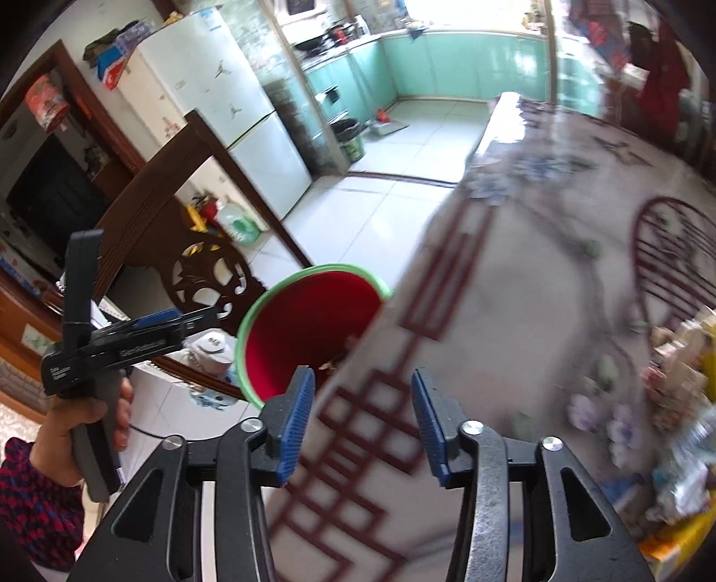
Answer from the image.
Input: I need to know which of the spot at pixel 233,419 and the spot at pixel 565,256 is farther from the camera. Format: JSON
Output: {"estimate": "spot at pixel 233,419"}
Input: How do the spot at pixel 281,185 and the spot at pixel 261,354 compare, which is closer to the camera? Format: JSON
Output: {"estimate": "spot at pixel 261,354"}
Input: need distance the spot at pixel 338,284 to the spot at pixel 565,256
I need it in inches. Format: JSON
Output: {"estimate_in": 12.6}
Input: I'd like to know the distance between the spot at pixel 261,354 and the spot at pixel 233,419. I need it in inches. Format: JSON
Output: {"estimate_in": 35.2}
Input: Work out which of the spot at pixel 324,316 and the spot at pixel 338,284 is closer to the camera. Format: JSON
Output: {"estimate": "spot at pixel 338,284"}
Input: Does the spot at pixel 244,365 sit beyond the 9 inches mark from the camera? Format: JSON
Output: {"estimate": true}
